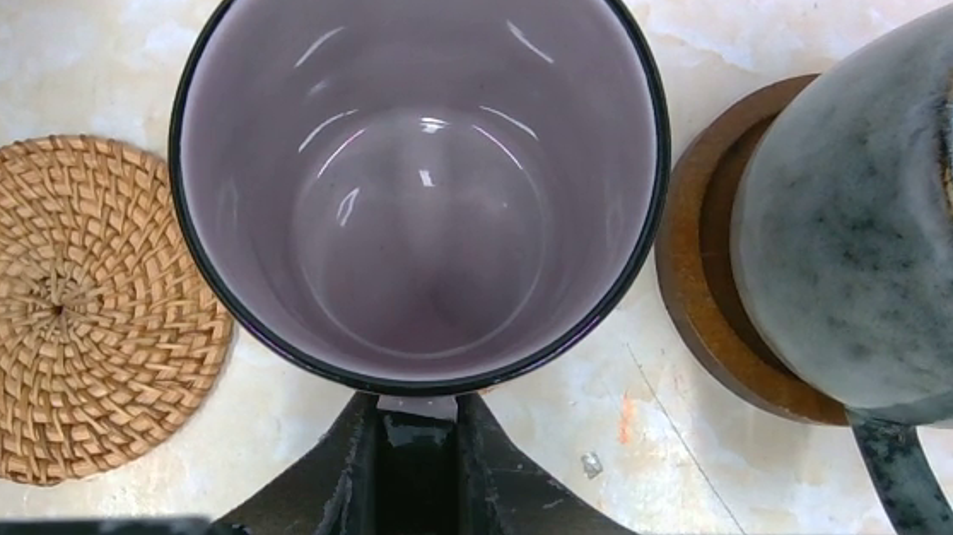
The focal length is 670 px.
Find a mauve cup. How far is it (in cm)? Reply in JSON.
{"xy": [420, 135], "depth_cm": 15.6}
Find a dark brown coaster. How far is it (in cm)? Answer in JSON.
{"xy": [702, 301], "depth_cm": 19.8}
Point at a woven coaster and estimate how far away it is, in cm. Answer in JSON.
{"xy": [57, 329], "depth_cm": 20.1}
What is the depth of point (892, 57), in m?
0.133
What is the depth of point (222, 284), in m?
0.104
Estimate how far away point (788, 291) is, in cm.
15.5
